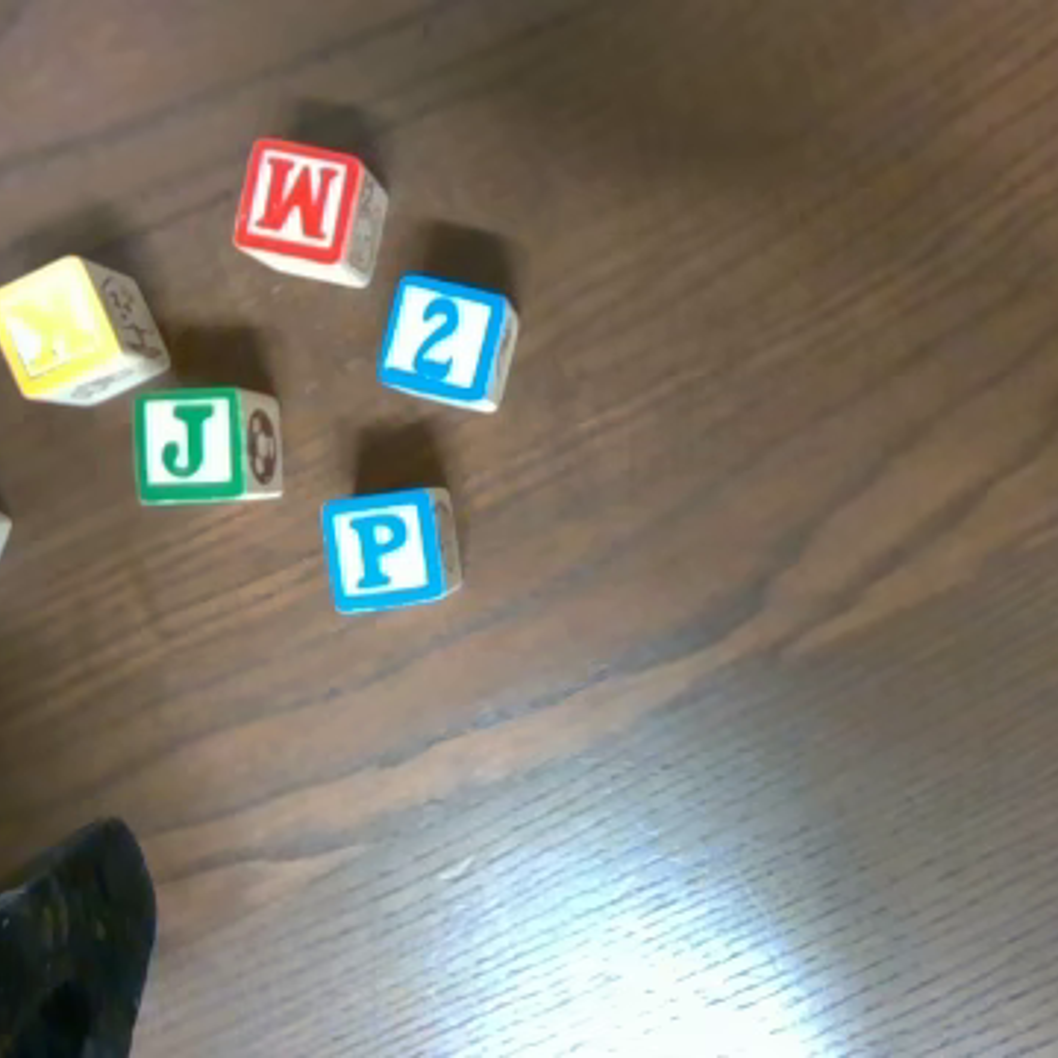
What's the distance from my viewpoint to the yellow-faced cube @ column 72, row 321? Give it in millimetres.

255 mm

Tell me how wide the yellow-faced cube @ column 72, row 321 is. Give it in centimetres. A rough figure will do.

4 cm

